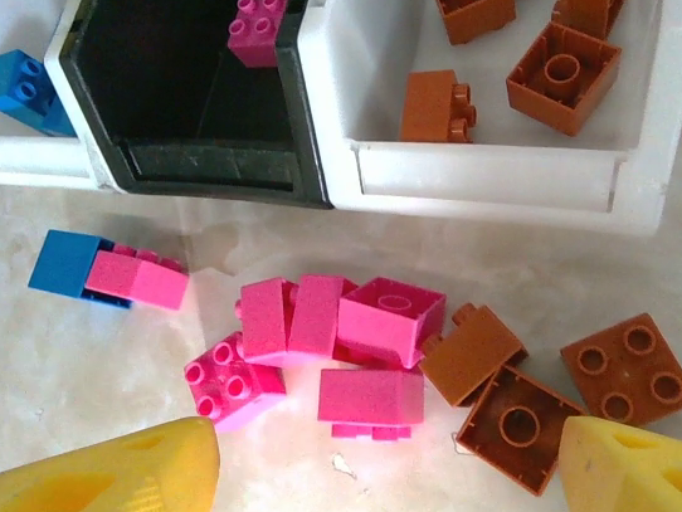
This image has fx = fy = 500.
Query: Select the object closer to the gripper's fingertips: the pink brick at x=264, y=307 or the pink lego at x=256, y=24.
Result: The pink brick
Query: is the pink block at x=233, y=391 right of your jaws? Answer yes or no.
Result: No
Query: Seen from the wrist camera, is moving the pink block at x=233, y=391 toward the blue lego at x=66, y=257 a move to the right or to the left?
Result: Left
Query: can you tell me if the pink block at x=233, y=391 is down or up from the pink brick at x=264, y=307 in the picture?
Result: Down
